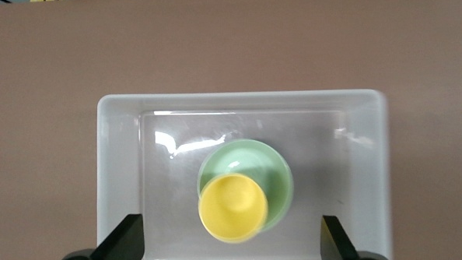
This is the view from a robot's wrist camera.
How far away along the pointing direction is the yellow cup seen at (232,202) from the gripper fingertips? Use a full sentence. Depth-wise, along the approach, the yellow cup seen at (232,202) lies in front of the fingers by 187 mm.
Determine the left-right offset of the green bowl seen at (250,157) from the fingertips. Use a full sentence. The side offset from the fingertips to the green bowl seen at (250,157) works out to 8 mm right.
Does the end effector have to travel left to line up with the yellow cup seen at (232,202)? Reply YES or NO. YES.
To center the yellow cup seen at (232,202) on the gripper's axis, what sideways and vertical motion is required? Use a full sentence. To center the yellow cup seen at (232,202) on the tool axis, the gripper moves 13 mm left and 52 mm down.
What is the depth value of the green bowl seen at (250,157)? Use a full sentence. The z-distance from the camera to the green bowl seen at (250,157) is 429 mm.
